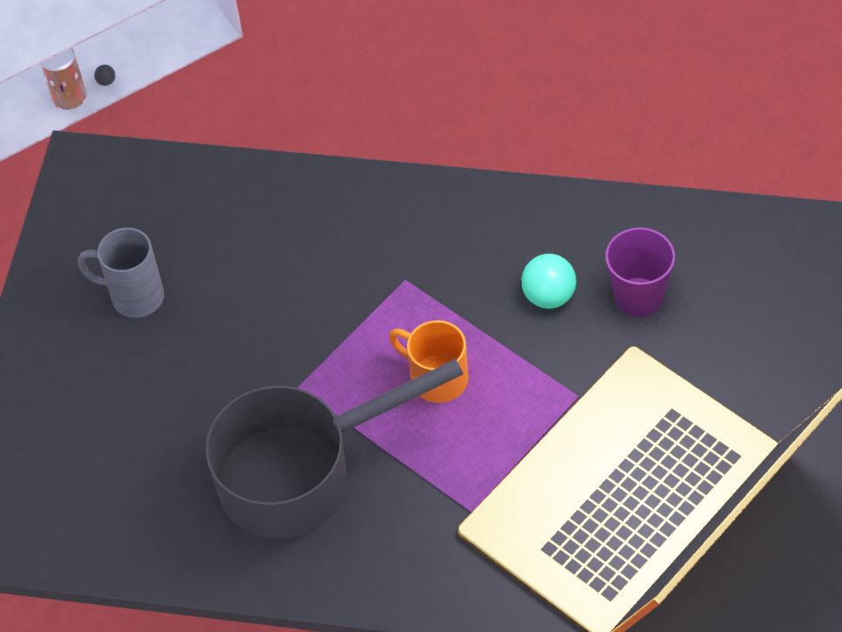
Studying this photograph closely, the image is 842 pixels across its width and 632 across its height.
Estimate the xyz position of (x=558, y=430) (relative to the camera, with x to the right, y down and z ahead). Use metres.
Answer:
(0.175, 0.146, 2.793)

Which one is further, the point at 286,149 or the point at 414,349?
the point at 286,149

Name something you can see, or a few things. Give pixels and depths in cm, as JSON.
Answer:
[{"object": "pot", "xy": [292, 454], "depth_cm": 280.6}, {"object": "mug", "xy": [433, 354], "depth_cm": 287.2}]

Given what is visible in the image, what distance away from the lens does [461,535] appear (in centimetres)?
272.1

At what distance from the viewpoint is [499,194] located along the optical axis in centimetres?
302.0

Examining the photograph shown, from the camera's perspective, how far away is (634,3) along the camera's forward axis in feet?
13.654

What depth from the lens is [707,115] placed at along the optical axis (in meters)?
4.004

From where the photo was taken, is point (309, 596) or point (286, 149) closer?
point (309, 596)

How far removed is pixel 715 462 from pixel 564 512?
0.202 metres

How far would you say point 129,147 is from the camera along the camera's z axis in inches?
122.15

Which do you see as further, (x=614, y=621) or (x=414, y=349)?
(x=414, y=349)

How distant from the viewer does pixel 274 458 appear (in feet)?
9.200

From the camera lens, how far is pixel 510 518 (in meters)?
2.728

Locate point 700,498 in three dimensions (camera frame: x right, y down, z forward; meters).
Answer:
(0.348, 0.227, 2.727)

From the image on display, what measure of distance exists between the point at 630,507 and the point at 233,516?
49.5 cm

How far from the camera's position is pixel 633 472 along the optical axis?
2752mm

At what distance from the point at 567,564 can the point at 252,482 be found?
417 millimetres

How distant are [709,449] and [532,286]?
31.7 centimetres
